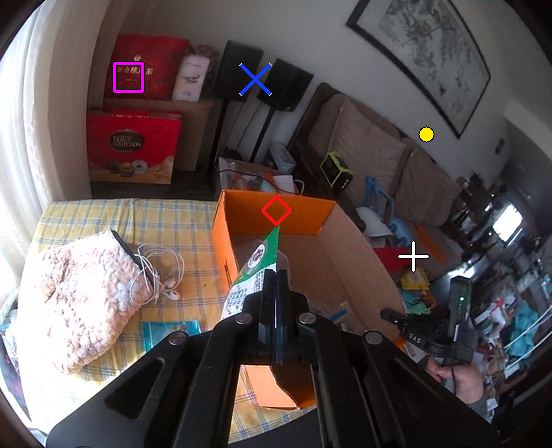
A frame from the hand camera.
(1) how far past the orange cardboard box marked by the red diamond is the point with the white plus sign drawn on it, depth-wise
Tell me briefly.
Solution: Just about 0.657 m.
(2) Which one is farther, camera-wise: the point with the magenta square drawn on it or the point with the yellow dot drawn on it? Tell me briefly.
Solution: The point with the yellow dot drawn on it, it's more distant.
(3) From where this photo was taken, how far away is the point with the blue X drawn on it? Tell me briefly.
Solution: 0.872 m or so.
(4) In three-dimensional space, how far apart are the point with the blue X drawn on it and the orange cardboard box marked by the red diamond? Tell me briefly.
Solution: It's about 0.840 m.
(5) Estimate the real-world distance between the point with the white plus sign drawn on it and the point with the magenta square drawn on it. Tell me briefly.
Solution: That's roughly 1.519 m.
